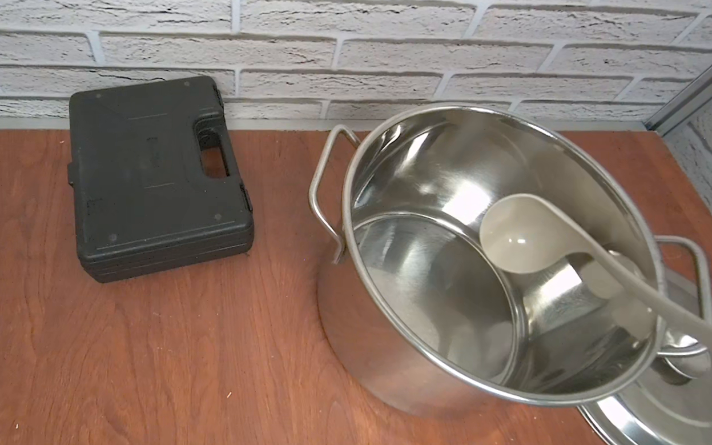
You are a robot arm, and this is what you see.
<question>Tell me the distance from the viewpoint to the spot at pixel 23,189.</question>
<answer>0.409 m</answer>
<question>The spot at pixel 592,135 from the spot at pixel 69,337, distance?</question>
<answer>0.824 m</answer>
<question>Of the spot at pixel 252,41 and the spot at pixel 592,135, which one is farther from the camera?</question>
<answer>the spot at pixel 592,135</answer>
<question>what is the distance from camera to the spot at pixel 144,47 minus the distance to the spot at pixel 12,272</question>
<answer>0.087 m</answer>
<question>The spot at pixel 666,85 is how far from the camera?</question>
<answer>0.724 m</answer>
<question>From the camera, how far is the spot at pixel 69,337?</question>
<answer>0.349 m</answer>
<question>how far apart the spot at pixel 666,85 and the spot at pixel 252,41</question>
<answer>0.642 m</answer>
